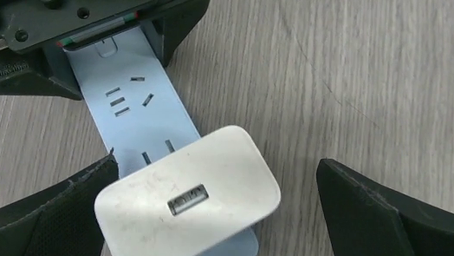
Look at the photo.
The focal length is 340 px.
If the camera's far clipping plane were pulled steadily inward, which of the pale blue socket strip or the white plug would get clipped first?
The pale blue socket strip
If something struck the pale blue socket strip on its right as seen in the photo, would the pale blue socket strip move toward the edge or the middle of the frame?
The edge
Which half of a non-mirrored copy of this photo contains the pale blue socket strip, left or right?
Left
